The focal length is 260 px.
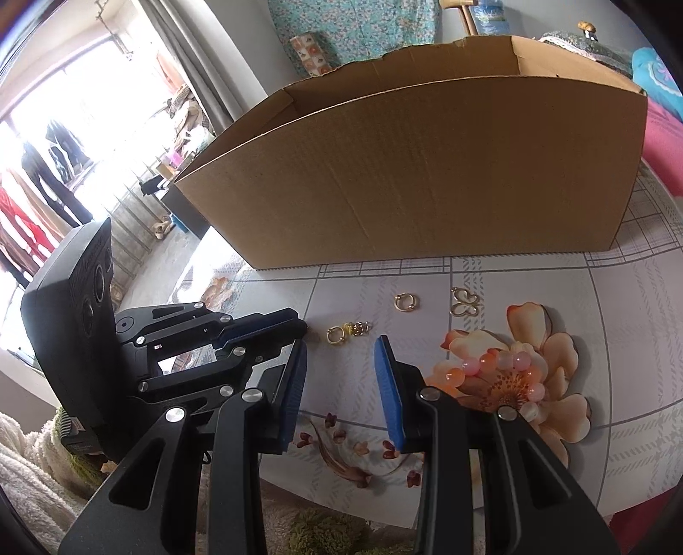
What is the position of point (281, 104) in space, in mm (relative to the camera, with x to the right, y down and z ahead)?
(-70, -219, 264)

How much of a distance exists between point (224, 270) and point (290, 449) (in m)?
0.201

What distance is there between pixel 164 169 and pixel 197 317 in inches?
67.18

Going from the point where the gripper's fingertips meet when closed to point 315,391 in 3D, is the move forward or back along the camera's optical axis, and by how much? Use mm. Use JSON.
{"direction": "forward", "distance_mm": 21}

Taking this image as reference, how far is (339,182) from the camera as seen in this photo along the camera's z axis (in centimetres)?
13.1

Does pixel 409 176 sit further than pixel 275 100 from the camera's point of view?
No

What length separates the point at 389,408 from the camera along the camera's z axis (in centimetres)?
8.4

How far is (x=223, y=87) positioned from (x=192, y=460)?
2009 millimetres

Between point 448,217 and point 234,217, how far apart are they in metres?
0.145

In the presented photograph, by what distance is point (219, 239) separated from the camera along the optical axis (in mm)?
316

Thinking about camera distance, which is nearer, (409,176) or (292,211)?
(409,176)

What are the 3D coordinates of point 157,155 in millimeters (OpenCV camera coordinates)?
(-1800, -1265, 1919)

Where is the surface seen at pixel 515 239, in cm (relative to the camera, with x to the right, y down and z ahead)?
(10.6, -2.6, 13.0)

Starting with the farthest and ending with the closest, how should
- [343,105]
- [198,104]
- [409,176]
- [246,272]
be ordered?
[198,104] → [246,272] → [409,176] → [343,105]

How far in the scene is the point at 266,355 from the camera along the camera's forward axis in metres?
0.151

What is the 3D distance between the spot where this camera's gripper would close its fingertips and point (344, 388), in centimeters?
2.9

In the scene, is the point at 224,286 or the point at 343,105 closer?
the point at 343,105

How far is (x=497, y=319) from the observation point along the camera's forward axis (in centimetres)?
12.7

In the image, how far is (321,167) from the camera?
0.124 metres

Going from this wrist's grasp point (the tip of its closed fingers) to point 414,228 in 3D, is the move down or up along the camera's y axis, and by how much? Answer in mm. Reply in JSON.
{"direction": "up", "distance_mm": 69}

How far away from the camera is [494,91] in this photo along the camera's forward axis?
0.218 ft

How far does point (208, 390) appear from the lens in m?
0.114

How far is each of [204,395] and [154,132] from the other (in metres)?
2.907

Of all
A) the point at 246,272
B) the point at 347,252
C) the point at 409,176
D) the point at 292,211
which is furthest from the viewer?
the point at 246,272

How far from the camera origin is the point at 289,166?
0.127 metres

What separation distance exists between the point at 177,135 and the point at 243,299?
2.098 m

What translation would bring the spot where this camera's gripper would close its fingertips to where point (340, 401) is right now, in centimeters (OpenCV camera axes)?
(0.0, 3.1, 1.1)
